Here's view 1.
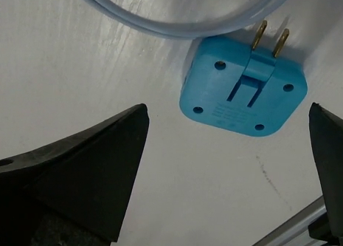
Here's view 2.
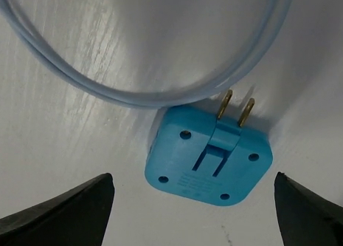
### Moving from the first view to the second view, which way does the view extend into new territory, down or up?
Up

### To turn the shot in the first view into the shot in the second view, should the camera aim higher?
Yes

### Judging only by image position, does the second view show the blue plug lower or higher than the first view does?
Lower

